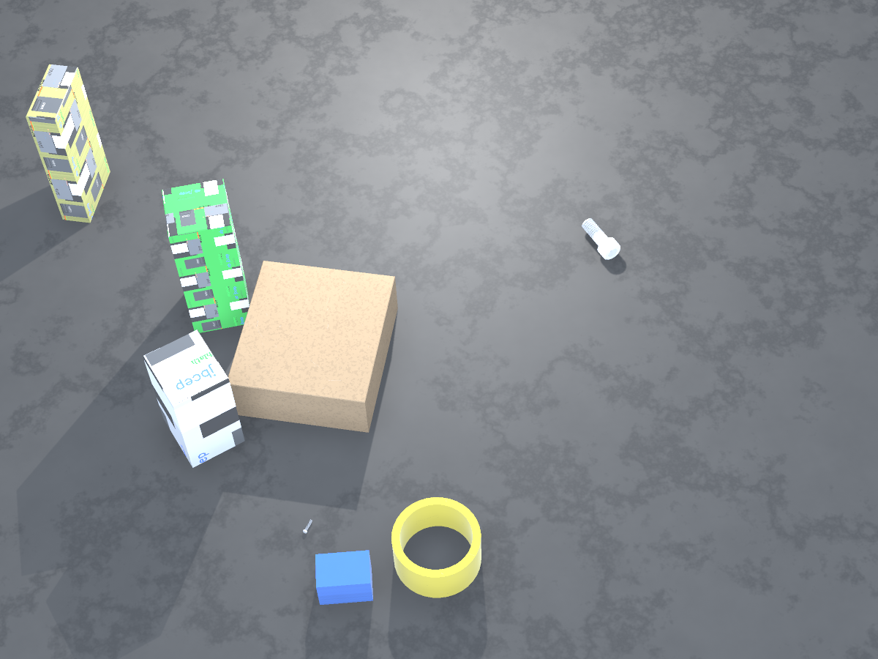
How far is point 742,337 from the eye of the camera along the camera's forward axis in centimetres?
178.9

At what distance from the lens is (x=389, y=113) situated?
6.601 feet

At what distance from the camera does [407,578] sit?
1598 millimetres

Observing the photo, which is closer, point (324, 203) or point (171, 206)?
point (171, 206)

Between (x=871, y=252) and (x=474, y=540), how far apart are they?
2.078 feet

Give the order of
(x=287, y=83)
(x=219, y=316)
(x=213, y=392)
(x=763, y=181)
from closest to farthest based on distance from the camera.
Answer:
(x=213, y=392), (x=219, y=316), (x=763, y=181), (x=287, y=83)

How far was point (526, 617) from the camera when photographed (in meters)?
1.593

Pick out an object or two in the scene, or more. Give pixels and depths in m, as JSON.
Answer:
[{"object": "box", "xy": [194, 397], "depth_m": 1.615}, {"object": "block", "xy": [344, 577], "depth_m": 1.580}]

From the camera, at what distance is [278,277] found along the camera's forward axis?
5.840 ft

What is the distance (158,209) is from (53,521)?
0.447 m

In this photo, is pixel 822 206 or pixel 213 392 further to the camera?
pixel 822 206

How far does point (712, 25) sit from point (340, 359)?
757 mm

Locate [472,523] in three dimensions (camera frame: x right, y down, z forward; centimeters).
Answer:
(3.5, 20.2, 160.5)

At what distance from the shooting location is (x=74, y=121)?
71.94 inches

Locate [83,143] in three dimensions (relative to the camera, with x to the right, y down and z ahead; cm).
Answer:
(-43.2, -22.6, 186.2)

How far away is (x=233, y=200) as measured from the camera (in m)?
1.934

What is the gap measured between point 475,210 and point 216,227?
0.377m

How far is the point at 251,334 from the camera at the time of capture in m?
1.735
